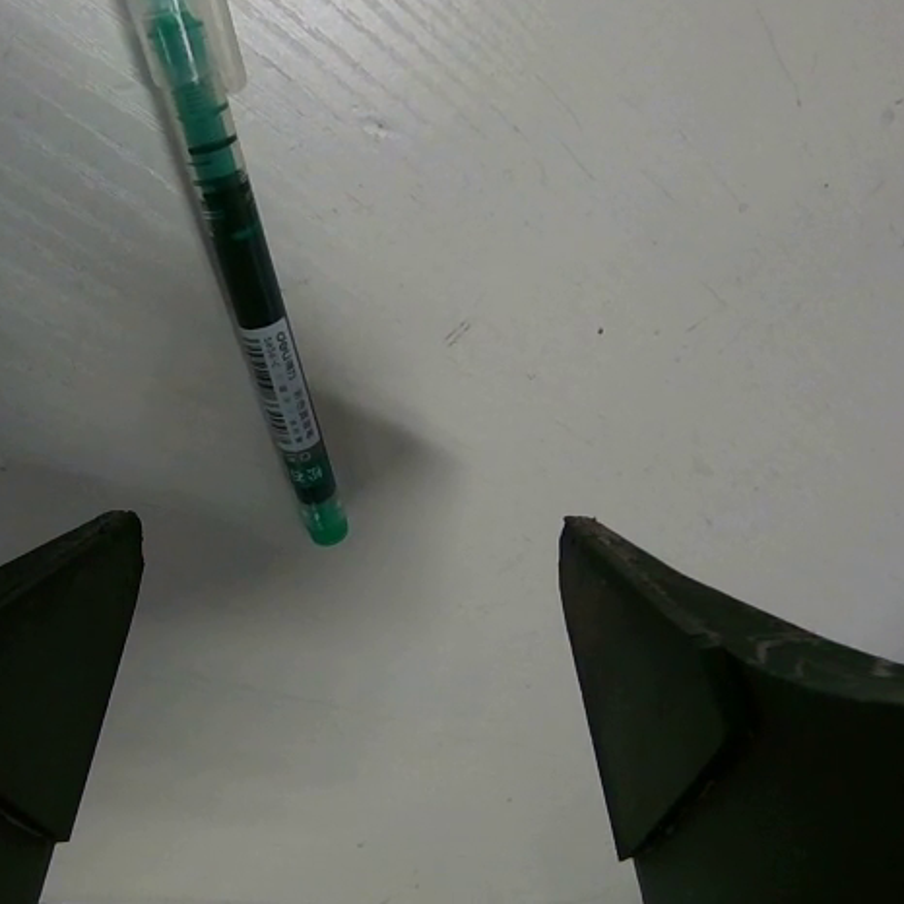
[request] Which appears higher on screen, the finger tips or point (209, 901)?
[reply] the finger tips
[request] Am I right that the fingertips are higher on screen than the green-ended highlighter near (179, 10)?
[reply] no
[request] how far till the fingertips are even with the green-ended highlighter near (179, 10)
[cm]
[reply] 4.2 cm
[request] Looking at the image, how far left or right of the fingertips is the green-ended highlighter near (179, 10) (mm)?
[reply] left by 24 mm
